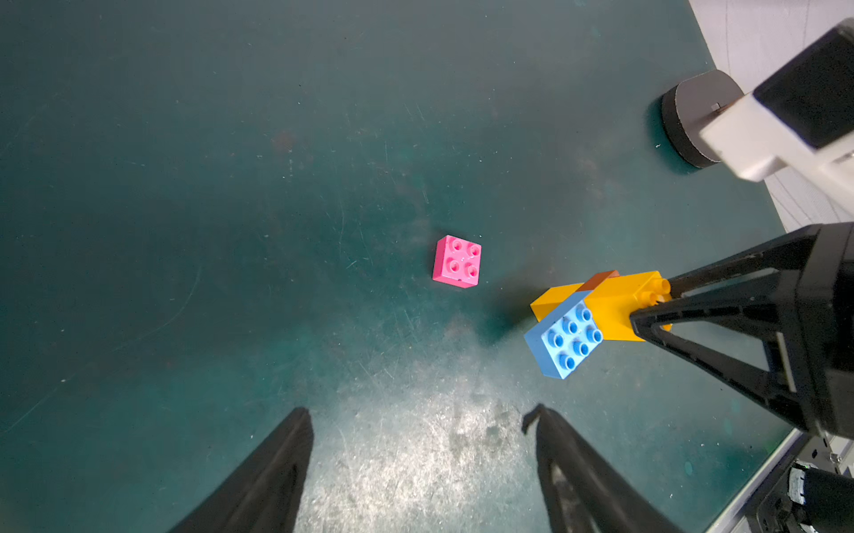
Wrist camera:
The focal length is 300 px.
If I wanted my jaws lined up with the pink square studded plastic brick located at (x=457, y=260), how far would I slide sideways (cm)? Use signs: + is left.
-2.6
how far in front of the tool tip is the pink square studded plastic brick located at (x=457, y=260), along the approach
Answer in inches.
5.6
